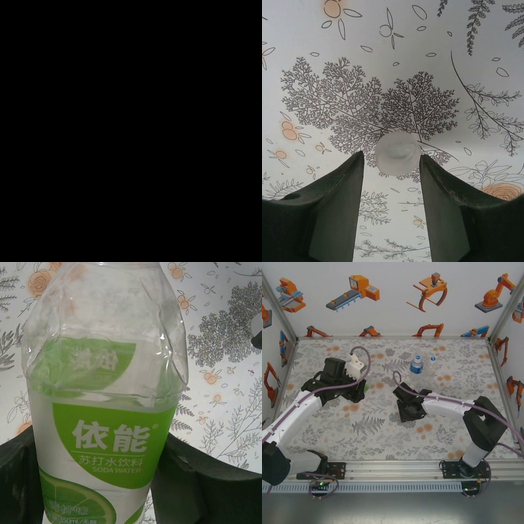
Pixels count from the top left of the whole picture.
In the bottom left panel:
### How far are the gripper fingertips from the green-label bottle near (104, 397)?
6.8 cm

